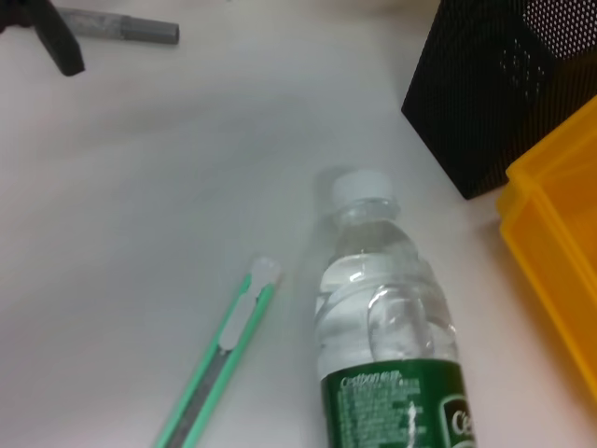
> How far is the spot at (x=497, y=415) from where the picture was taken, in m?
0.267 meters
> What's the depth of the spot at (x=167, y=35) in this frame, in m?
0.346 meters
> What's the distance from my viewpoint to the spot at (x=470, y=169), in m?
0.304 meters
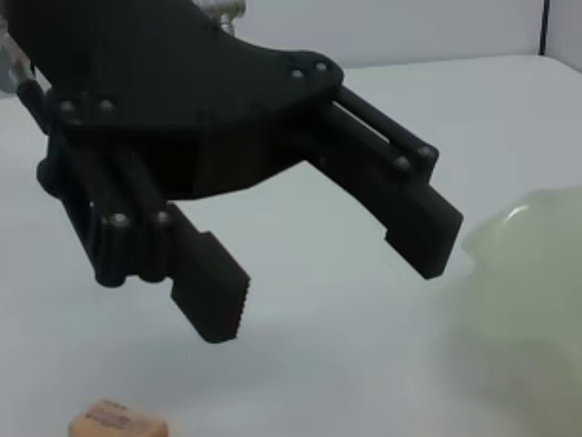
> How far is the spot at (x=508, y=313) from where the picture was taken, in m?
0.483 meters
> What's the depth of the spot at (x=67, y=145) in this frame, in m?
0.312 meters
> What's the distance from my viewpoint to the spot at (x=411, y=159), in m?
0.341 meters
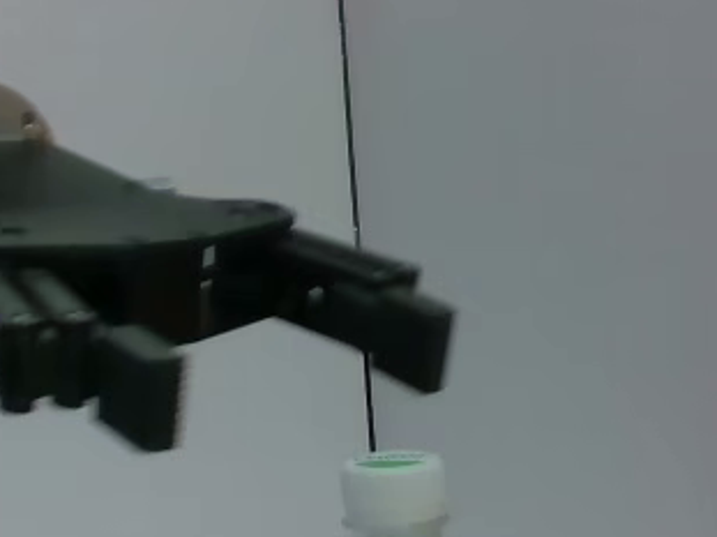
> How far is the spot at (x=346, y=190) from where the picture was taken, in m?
1.010 meters
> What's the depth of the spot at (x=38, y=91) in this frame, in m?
0.902 meters
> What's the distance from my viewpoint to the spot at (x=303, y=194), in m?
0.994 meters
